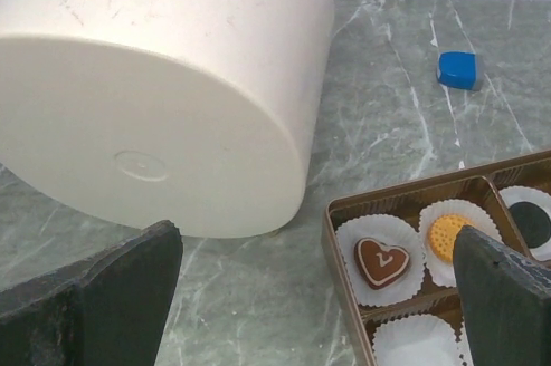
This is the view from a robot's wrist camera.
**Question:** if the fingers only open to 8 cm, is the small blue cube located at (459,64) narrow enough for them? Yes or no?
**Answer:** Yes

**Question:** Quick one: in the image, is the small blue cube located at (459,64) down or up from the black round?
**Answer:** Up

